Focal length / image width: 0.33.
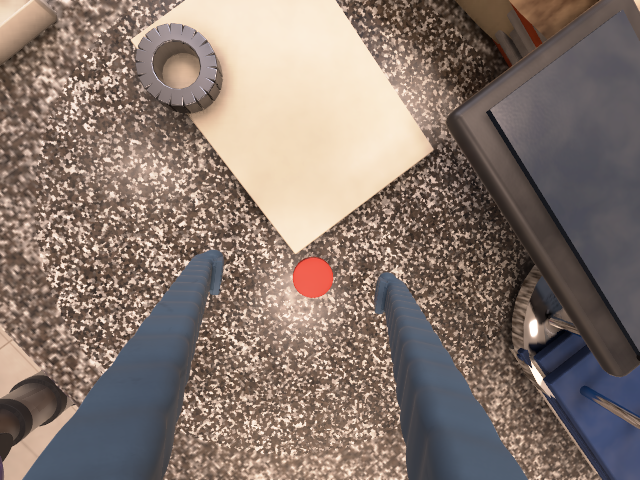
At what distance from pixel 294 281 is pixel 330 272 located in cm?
5.5

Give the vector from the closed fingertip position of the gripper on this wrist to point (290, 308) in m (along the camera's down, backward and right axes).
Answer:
(0.057, -0.065, -0.022)

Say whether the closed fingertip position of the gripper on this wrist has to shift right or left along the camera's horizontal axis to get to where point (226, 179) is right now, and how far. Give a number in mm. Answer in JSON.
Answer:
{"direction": "left", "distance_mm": 114}

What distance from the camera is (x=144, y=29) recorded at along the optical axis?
1.054 ft

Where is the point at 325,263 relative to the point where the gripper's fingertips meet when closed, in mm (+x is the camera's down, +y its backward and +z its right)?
(-15, -50, 32)

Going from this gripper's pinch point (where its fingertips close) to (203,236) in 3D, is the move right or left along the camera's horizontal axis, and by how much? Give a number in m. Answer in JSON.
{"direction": "left", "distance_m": 0.150}

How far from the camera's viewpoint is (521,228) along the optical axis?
0.779ft

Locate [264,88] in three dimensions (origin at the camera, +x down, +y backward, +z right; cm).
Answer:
(-21.1, -32.3, -7.7)

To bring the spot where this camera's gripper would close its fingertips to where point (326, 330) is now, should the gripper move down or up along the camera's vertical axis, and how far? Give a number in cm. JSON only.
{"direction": "down", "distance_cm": 9.4}

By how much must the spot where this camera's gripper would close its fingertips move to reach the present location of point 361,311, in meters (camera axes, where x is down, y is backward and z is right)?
(0.064, -0.074, 0.090)

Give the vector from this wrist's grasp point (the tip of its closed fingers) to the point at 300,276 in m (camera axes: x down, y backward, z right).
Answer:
(0.004, -0.049, -0.005)

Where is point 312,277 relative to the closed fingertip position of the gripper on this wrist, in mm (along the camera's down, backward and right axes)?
(6, -50, 13)

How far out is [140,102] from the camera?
327mm

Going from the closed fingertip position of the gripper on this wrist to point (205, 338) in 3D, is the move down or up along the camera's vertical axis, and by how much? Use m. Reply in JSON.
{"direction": "down", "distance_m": 0.101}

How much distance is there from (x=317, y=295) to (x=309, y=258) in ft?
0.189

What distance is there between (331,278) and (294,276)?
56 mm

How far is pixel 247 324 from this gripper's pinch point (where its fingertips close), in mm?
135

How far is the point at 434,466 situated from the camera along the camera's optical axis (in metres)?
0.061

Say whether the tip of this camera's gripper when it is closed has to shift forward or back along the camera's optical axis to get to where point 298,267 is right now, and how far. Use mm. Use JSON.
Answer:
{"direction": "forward", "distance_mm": 48}

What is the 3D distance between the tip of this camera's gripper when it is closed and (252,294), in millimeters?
105
